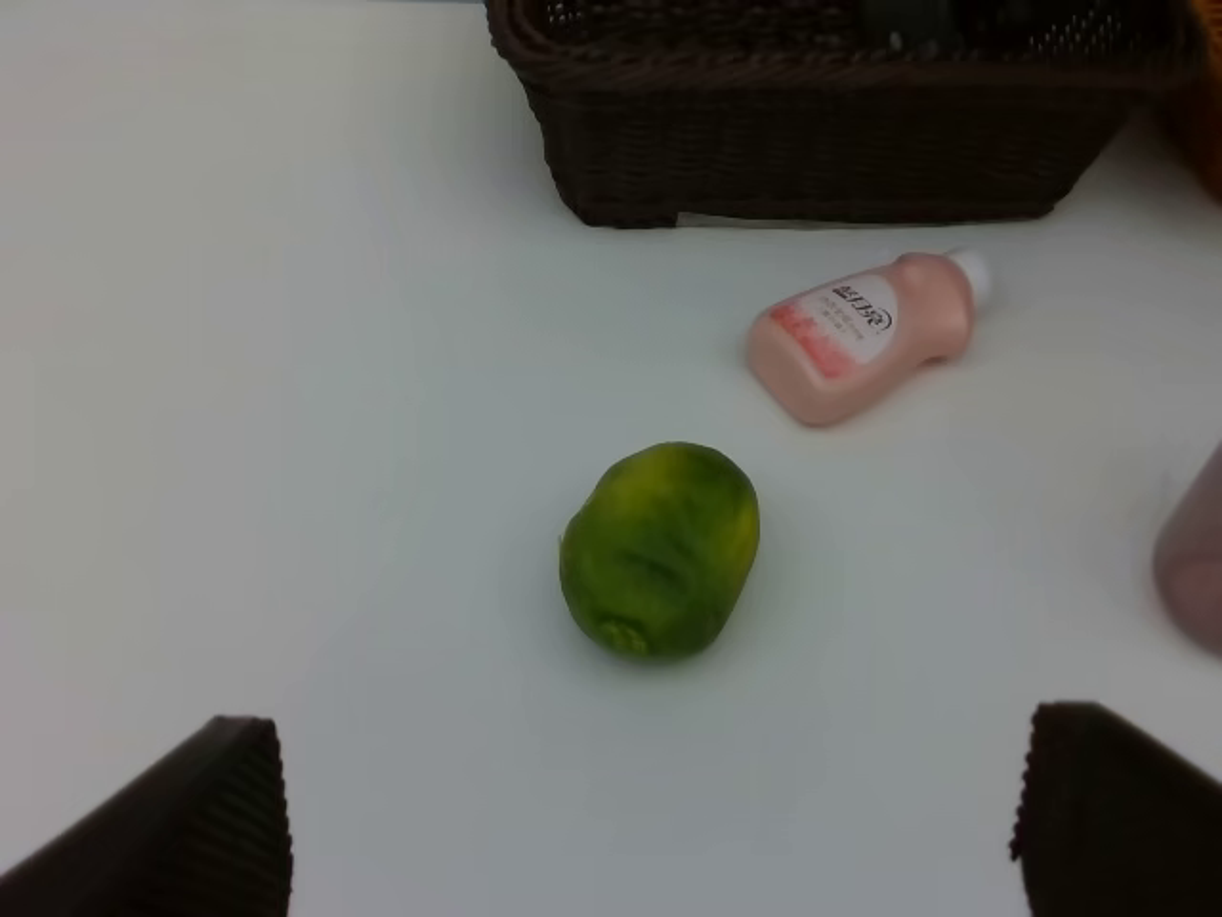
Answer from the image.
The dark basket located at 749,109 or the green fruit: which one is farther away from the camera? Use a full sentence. As for the dark basket located at 749,109 and the green fruit, the farther away is the dark basket.
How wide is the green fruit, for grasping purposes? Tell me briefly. The breadth of the green fruit is about 2.2 inches.
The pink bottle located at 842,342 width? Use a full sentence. The real-world width of the pink bottle located at 842,342 is close to 1.8 inches.
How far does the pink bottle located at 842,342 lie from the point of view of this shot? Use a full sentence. The z-distance from the camera to the pink bottle located at 842,342 is 17.0 inches.
